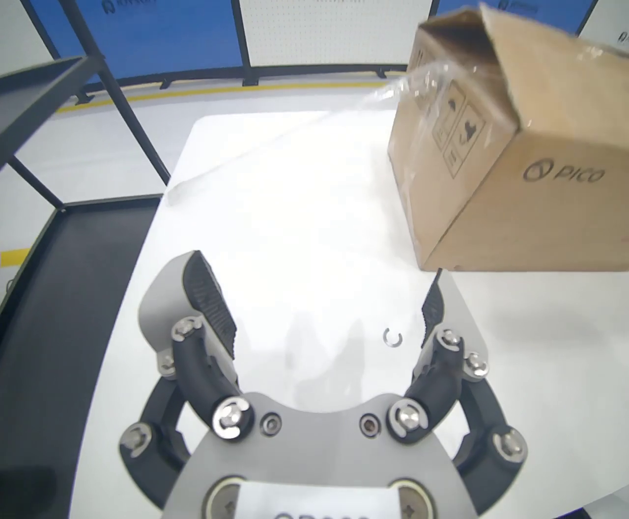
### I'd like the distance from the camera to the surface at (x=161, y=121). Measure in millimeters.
About 1645 millimeters.

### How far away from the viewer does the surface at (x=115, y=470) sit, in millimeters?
About 164 millimeters.

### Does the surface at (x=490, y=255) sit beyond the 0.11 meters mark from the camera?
Yes.

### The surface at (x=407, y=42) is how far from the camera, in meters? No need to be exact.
About 1.82 meters.

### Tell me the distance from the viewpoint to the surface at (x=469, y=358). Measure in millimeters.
About 81 millimeters.

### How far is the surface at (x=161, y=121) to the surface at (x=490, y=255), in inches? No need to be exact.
About 86 inches.

